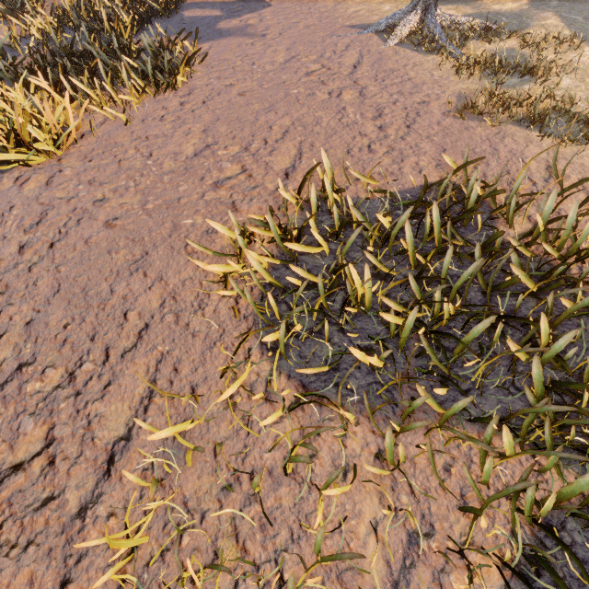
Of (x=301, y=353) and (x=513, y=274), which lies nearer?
(x=301, y=353)

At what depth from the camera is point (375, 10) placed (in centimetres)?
1039

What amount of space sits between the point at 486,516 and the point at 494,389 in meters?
1.22

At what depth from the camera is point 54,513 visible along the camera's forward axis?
2.96 meters

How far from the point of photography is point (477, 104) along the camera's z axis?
6227 millimetres

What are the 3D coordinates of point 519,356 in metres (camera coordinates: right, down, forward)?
(2.30, 0.63, 3.01)

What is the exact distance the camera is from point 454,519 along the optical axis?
2656 mm

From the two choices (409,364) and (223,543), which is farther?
(409,364)

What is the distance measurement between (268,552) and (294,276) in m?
3.03

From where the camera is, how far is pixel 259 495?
2828 mm

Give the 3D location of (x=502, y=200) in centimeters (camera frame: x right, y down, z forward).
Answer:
(343, -156, 487)

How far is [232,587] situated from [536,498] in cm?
282

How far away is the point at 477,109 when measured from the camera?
6.39 m

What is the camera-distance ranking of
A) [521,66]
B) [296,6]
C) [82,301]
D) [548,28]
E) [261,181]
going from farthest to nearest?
[296,6], [548,28], [521,66], [261,181], [82,301]

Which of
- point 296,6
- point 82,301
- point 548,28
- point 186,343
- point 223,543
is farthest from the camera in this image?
point 296,6

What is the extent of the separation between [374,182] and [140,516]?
18.1 feet

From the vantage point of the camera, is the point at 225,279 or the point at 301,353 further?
the point at 225,279

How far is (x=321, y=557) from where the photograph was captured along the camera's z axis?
2355mm

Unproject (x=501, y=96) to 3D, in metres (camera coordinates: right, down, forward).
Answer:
(4.63, -4.45, 6.61)

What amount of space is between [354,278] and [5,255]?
5884 mm

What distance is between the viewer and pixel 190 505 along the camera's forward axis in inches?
111

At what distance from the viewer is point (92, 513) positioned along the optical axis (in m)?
2.91

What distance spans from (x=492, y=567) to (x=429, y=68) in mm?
9849
